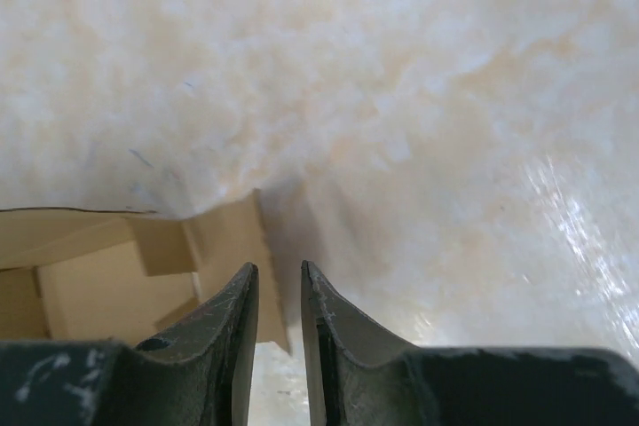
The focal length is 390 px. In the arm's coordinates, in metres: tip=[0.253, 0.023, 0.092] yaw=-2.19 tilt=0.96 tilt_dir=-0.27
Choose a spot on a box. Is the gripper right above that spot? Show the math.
Box: at (83, 275)
Going straight down, the gripper lands at: (344, 252)
Error right in the picture ≈ -0.223 m
Error up in the picture ≈ -0.028 m
Picture right, in the arm's axes = (cos(yaw), sin(yaw)) = (cos(-2.19), sin(-2.19)) = (-0.580, -0.814)
Picture up, in the arm's axes = (-sin(yaw), cos(yaw)) = (0.814, -0.580)
Move = error right × picture right + error up × picture up = -0.223 × (-0.580, -0.814) + (-0.028) × (0.814, -0.580) = (0.107, 0.198) m
New position = tip + move = (0.253, 0.023) + (0.107, 0.198) = (0.360, 0.221) m
Length of the move = √(0.107² + 0.198²) = 0.225 m
Lined up (within 0.02 m)? 0.225 ≥ 0.02, so no
